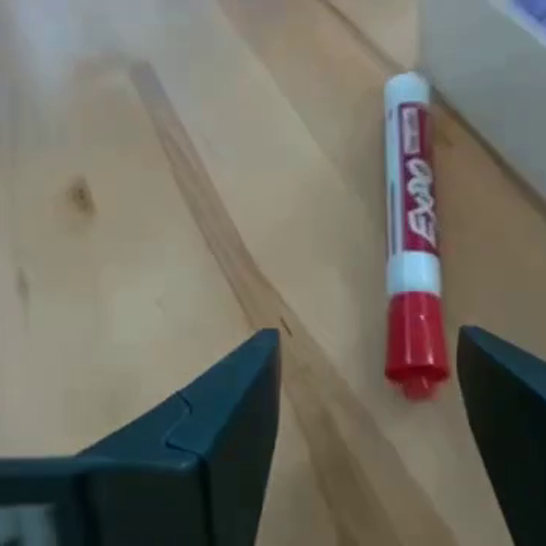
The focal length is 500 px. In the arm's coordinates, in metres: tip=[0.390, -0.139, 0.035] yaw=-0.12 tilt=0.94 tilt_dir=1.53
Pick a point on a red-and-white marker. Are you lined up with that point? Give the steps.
Red-and-white marker: pixel (417, 369)
Going straight down, the gripper lands at: (384, 413)
Gap right in the picture ≈ 0.010 m
Gap up in the picture ≈ 0.007 m
Picture right, in the arm's axes = (cos(yaw), sin(yaw)) = (cos(-0.12), sin(-0.12)) = (0.993, -0.120)
Picture up, in the arm's axes = (-sin(yaw), cos(yaw)) = (0.120, 0.993)
Move = gap right × picture right + gap up × picture up = 0.010 × (0.993, -0.120) + 0.007 × (0.120, 0.993) = (0.011, 0.006) m
New position = tip + move = (0.390, -0.139) + (0.011, 0.006) = (0.401, -0.133) m
Distance to move = √(0.011² + 0.006²) = 0.013 m
Lined up (within 0.02 m)? 0.013 < 0.02, so yes
